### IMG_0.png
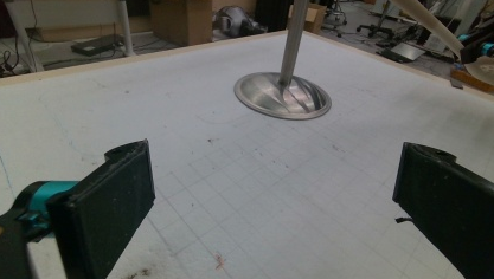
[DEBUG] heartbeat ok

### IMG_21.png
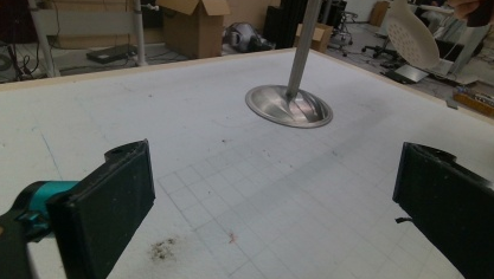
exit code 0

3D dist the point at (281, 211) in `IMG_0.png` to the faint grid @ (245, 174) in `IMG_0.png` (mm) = 52
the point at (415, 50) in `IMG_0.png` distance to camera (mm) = 2756
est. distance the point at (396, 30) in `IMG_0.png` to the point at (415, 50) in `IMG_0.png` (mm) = 812
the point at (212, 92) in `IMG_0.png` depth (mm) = 382
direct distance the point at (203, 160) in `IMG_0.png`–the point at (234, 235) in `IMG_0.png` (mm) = 90
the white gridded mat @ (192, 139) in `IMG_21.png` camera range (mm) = 321
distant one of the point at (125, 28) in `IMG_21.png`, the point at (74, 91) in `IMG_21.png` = point at (125, 28) in `IMG_21.png`
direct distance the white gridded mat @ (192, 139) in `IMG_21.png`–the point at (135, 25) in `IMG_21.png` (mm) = 1847
